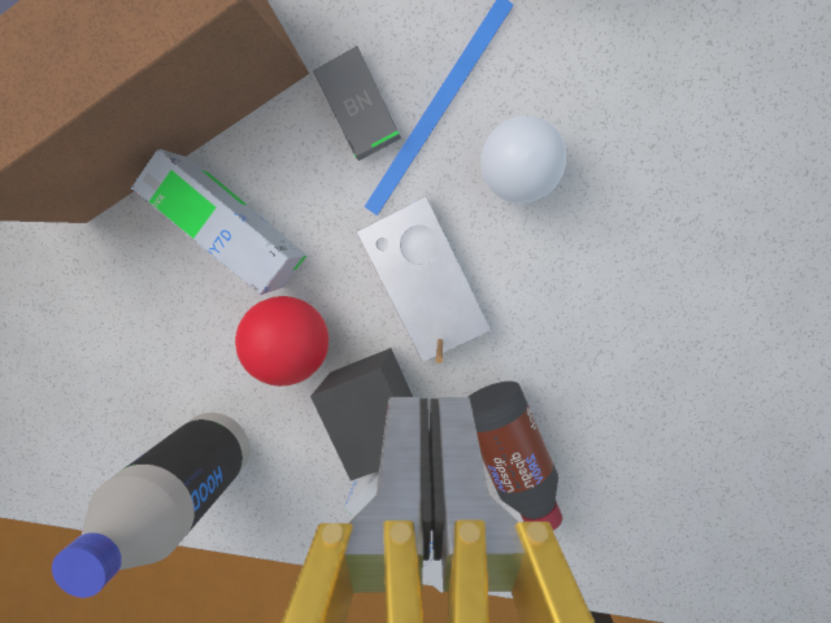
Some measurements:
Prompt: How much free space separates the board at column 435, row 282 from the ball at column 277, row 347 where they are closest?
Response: 0.051 meters

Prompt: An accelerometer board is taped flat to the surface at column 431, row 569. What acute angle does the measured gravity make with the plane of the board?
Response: 90°

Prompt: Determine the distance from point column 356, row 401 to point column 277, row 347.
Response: 0.065 meters

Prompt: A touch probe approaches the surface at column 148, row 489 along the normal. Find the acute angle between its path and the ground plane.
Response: 31°

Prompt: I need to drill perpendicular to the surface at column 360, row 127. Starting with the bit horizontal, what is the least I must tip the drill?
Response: 90°

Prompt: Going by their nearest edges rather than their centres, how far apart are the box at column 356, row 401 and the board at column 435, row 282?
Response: 0.020 meters

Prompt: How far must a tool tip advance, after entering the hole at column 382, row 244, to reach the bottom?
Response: 0.005 meters

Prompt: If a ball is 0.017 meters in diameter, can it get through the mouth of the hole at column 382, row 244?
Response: no

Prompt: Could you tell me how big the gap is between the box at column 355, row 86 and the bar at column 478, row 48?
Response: 0.004 meters

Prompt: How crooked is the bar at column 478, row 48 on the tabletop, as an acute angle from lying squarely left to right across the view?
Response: 56°

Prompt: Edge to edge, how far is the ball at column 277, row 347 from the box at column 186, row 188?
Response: 0.004 meters

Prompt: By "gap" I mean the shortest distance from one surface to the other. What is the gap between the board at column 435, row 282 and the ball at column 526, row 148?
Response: 0.042 meters

